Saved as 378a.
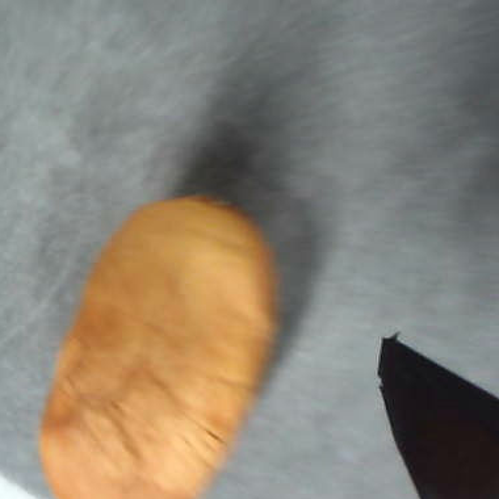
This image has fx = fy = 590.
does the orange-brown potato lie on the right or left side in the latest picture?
left

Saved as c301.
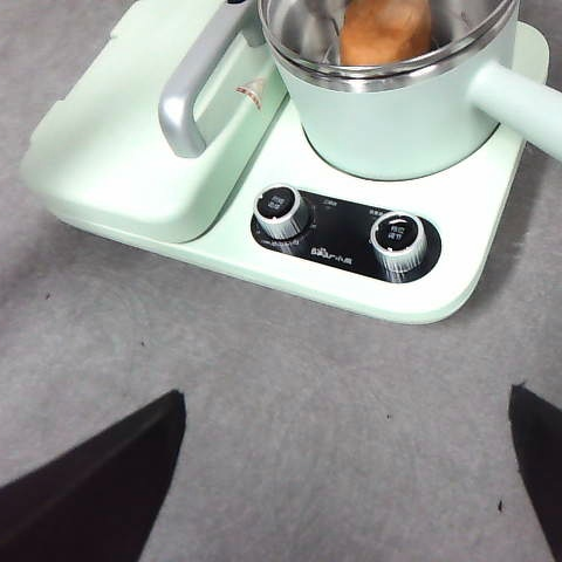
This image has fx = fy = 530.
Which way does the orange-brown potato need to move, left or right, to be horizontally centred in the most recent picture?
left

